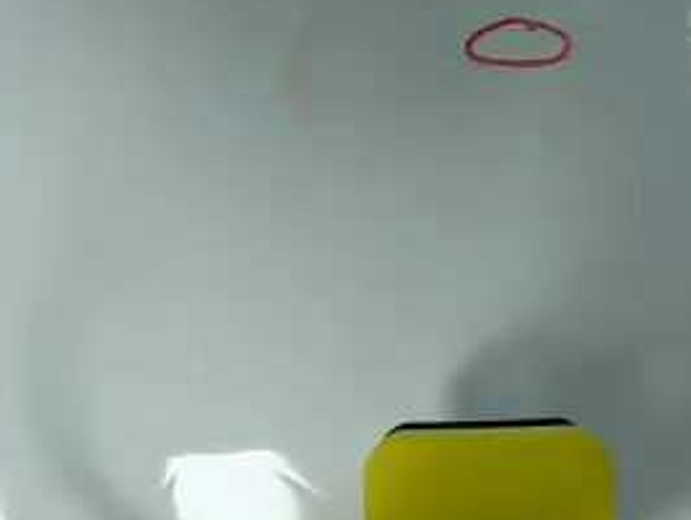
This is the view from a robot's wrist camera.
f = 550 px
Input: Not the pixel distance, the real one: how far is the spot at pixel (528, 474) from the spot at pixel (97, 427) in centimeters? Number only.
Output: 15.2
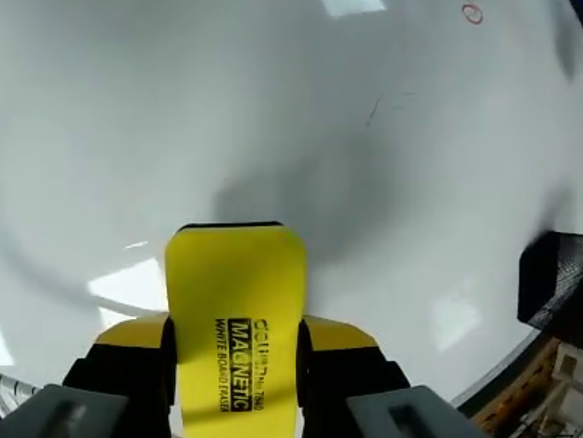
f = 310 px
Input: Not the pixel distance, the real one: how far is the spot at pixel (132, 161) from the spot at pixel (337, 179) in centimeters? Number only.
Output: 11.5
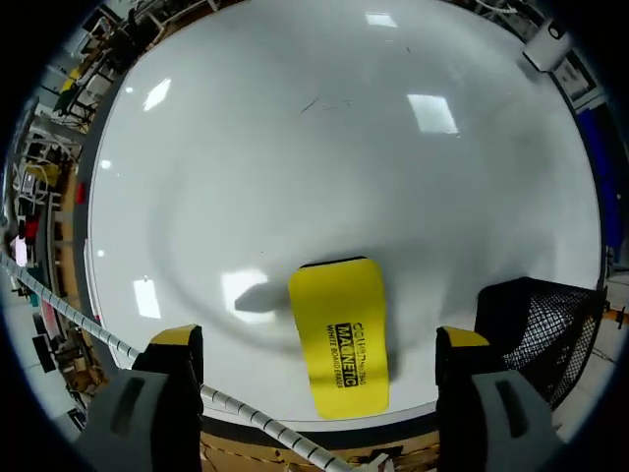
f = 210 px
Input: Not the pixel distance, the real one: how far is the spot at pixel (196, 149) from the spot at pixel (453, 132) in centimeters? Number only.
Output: 21.0
